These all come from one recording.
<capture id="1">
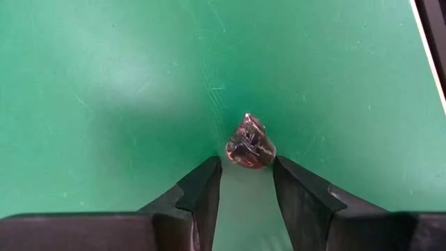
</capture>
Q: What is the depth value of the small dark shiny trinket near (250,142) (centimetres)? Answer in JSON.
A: {"estimate_cm": 9.8}
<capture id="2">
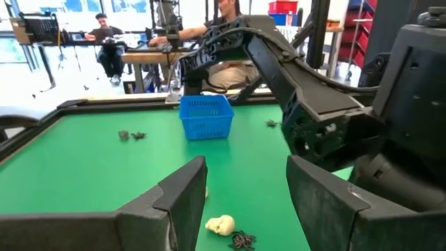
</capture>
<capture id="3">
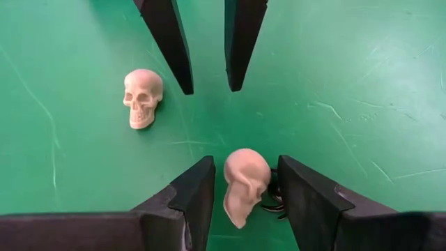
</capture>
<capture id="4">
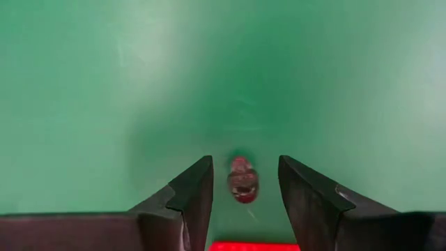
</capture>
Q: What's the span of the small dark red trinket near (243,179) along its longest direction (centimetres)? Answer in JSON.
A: {"estimate_cm": 2.4}
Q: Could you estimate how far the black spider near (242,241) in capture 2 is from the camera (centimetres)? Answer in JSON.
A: {"estimate_cm": 26.0}
